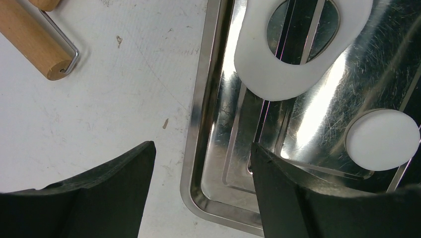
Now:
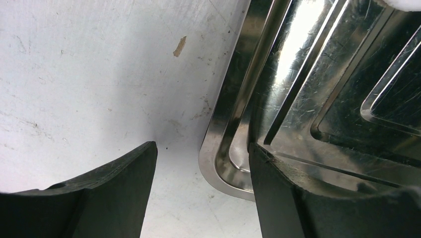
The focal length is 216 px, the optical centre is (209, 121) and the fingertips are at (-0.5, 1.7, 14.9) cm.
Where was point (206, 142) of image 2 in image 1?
[183, 178]
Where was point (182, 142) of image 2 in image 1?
[171, 180]
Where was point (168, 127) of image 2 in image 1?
[162, 170]
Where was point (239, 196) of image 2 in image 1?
[214, 221]
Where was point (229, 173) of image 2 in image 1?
[200, 198]
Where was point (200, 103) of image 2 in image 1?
[179, 154]
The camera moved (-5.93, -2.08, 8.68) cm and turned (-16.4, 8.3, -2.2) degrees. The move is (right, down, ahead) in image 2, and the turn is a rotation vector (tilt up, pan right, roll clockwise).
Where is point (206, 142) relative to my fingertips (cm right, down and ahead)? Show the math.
Match in image 1: (183, 178)
Lens distortion: small
With the camera's turn undone = (183, 178) rotated by (16.4, -8.3, 2.2) degrees = (151, 114)
Parallax in x = 151 − 206 = -55 px
Pixels from centre = 151 − 209 = -58 px
Depth = (focal length × move right − pixels from centre × move ahead) ÷ parallax = (216 × (-5.93) − (-58) × 8.68) ÷ (-55) = (-1280.88 − (-503.44)) ÷ (-55) = -777.44 ÷ (-55) = 14.1 cm
Right of the camera = (x − centre x) × depth ÷ focal length = (206 − 209) × 14.1 ÷ 216 = -0.2 cm
Down from the camera = (y − centre y) × depth ÷ focal length = (142 − 121) × 14.1 ÷ 216 = 1.4 cm
From the fingertips = (right, down, depth) − fingertips = (-0.2, 1.4, 14.1) − (-0.5, 1.7, 14.9) = (0.3, -0.3, -0.8) cm
If I closed now, would that point be between the fingertips? yes
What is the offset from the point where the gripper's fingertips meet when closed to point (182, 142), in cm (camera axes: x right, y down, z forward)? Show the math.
Match in image 1: (171, 180)
Lens distortion: small
With the camera's turn undone = (171, 180) rotated by (16.4, -8.3, 2.2) degrees = (138, 116)
Parallax in x = 138 − 182 = -44 px
Pixels from centre = 138 − 209 = -71 px
Depth = (focal length × move right − pixels from centre × move ahead) ÷ parallax = (216 × (-5.93) − (-71) × 8.68) ÷ (-44) = (-1280.88 − (-616.28)) ÷ (-44) = -664.6 ÷ (-44) = 15.1 cm
Right of the camera = (x − centre x) × depth ÷ focal length = (182 − 209) × 15.1 ÷ 216 = -1.9 cm
Down from the camera = (y − centre y) × depth ÷ focal length = (142 − 121) × 15.1 ÷ 216 = 1.5 cm
From the fingertips = (right, down, depth) − fingertips = (-1.9, 1.5, 15.1) − (-0.5, 1.7, 14.9) = (-1.4, -0.2, 0.2) cm
If I closed now, would that point be between the fingertips? yes
